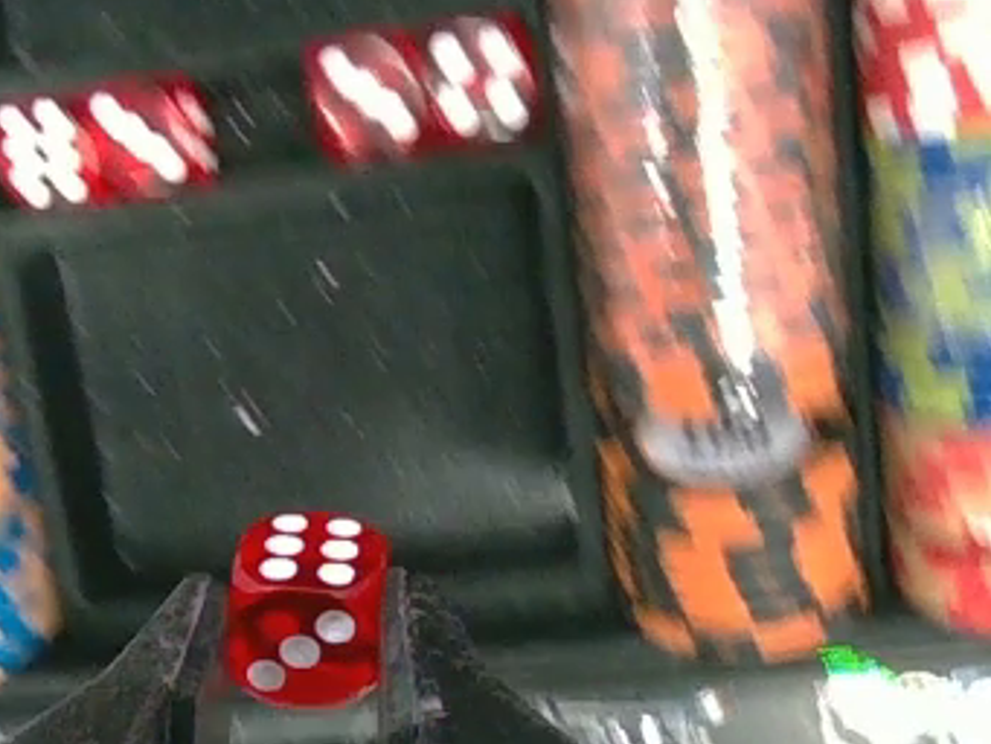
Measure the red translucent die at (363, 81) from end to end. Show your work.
Physical size ≈ 2.0 cm
Edges: (354, 36), (379, 159)
Size in pixels = √((379 - 354)² + (159 - 36)²) = 126 px
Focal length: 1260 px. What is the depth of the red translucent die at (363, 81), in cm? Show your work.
Depth = focal length · physical size / size in pixels = 1260 · 2.0 / 126 = 20.0 cm
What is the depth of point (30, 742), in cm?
9.3
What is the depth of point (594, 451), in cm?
21.0
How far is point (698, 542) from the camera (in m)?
0.19
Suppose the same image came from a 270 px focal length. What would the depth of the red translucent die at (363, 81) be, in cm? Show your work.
Depth = focal length · physical size / size in pixels = 270 · 2.0 / 126 = 4.3 cm
